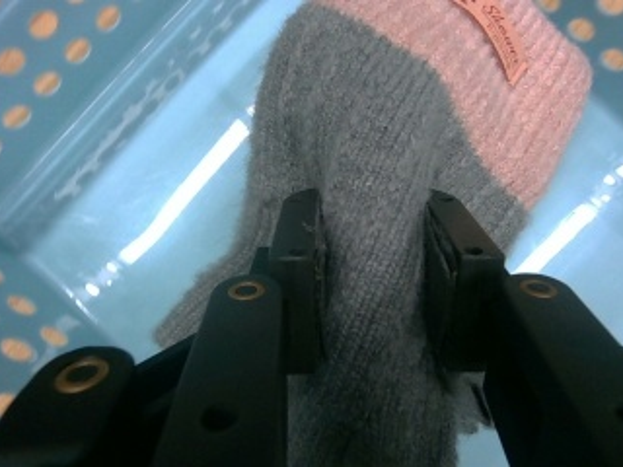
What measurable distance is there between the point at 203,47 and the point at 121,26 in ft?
0.097

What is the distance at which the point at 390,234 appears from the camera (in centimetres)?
9.1

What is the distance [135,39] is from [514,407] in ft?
0.572

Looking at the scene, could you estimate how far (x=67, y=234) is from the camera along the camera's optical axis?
171 millimetres

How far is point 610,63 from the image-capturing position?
0.487 ft

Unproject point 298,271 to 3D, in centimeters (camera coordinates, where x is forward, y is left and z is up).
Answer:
(7.7, 0.2, -0.7)

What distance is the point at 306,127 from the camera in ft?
0.371

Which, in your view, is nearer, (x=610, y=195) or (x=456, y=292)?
(x=456, y=292)

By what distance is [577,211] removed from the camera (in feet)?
0.522

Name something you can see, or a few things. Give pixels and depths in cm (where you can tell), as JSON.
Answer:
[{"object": "basket wall", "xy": [14, 117], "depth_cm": 15.1}, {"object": "sock", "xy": [386, 117]}]

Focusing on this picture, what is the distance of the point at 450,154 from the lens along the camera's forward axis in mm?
111

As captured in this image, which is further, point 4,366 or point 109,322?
point 109,322

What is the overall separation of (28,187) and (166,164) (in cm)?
5.4

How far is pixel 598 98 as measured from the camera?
16.0cm

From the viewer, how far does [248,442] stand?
4.7 centimetres

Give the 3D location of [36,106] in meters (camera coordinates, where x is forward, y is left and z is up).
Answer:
(0.154, 0.096, 0.045)

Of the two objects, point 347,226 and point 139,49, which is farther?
point 139,49

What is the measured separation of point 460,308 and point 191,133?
13.1cm
